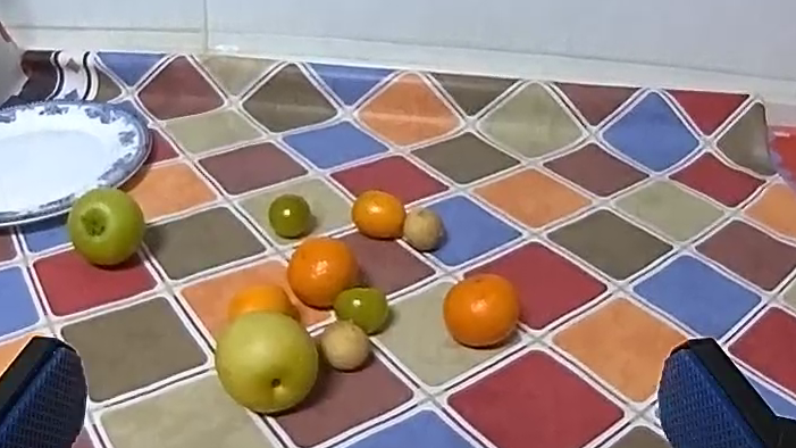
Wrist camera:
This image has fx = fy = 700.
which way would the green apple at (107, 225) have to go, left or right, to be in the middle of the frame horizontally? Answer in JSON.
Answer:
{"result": "right"}
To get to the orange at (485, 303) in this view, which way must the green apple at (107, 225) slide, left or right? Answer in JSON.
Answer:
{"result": "right"}
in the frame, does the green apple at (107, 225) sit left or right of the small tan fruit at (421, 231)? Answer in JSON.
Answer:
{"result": "left"}
